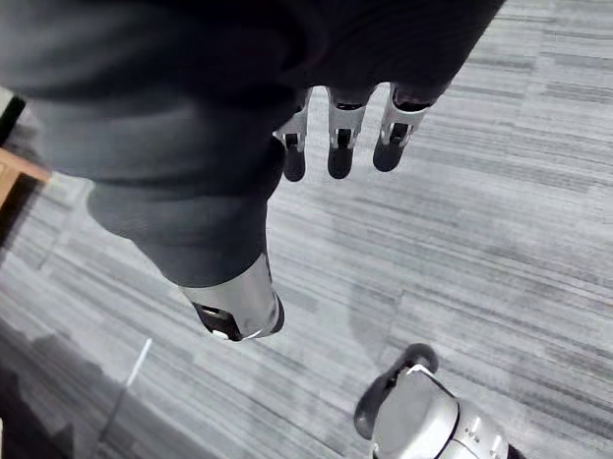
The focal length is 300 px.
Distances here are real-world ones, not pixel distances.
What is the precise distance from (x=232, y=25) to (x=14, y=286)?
3.952 feet

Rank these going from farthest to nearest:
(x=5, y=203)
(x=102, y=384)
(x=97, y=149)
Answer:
1. (x=5, y=203)
2. (x=102, y=384)
3. (x=97, y=149)

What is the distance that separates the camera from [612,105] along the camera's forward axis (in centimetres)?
57.7

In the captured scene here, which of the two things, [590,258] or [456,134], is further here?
[456,134]

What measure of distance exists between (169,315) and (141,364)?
0.411ft

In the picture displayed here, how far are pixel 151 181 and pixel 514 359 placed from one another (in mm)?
619

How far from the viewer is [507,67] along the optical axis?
65.3cm

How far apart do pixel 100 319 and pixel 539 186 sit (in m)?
1.02

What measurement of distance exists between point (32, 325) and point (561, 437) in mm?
1201

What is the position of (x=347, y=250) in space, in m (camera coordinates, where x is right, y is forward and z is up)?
(0.085, 0.622, -0.043)

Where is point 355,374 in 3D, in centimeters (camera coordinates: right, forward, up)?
(9.1, 55.0, -27.1)

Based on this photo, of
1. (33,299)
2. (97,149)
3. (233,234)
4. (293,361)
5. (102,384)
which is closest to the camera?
(97,149)

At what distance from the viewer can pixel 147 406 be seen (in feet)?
2.08

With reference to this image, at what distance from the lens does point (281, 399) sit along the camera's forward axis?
56.8 centimetres

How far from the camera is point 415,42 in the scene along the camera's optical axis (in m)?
0.06

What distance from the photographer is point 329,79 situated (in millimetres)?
71

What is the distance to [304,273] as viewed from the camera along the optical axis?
631 millimetres

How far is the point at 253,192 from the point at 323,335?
555mm

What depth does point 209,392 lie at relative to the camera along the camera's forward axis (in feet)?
1.99

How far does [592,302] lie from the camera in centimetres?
49.4

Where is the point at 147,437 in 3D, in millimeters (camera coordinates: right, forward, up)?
(-342, 611, -448)

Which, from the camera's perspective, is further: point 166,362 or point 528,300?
point 166,362

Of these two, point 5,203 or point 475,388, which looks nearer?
point 475,388
